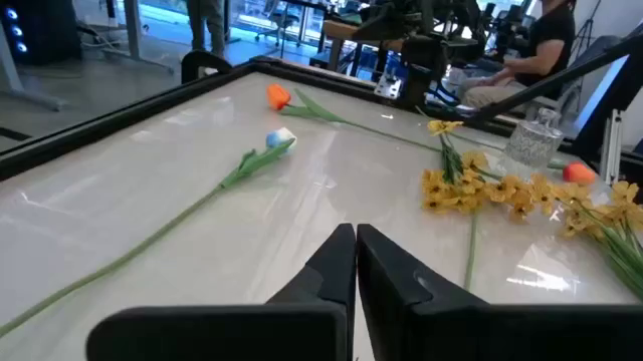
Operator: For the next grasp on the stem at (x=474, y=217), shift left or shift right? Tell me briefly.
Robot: Confirmed: right.
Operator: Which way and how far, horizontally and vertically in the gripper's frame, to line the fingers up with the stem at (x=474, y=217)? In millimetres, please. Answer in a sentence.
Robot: Shift 175 millimetres right and 121 millimetres down.
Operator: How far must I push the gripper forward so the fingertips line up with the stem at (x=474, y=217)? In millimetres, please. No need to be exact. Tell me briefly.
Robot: Estimated 269 millimetres.
